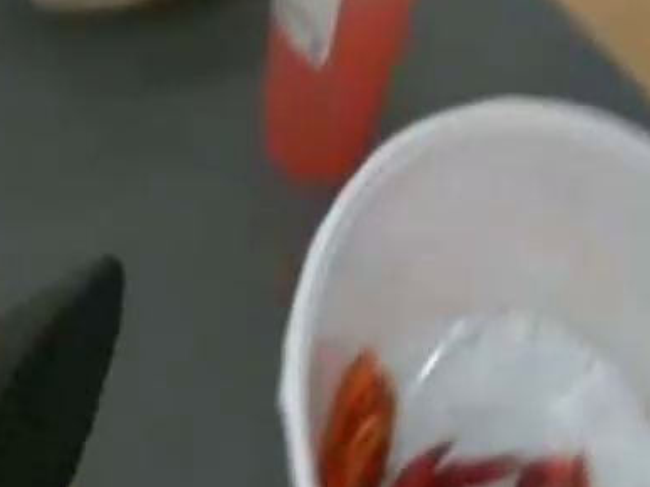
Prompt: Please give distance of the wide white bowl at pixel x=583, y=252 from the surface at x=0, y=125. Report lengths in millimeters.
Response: 289

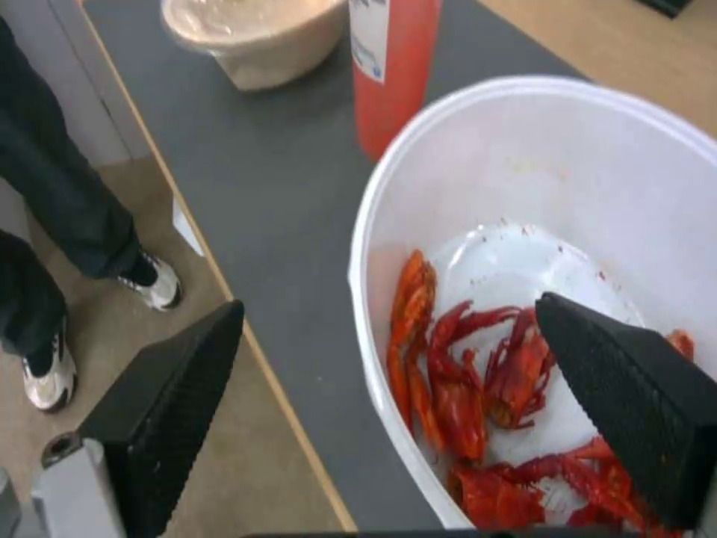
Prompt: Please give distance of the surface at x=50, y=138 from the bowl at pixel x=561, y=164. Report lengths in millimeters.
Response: 1001

